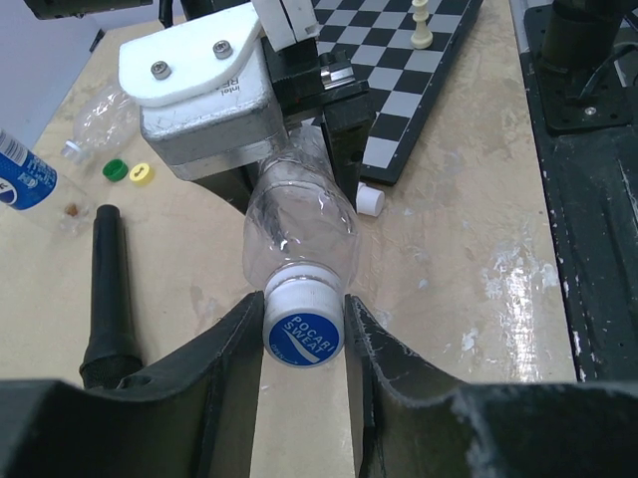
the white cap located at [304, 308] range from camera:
13 cm
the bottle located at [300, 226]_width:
5 cm
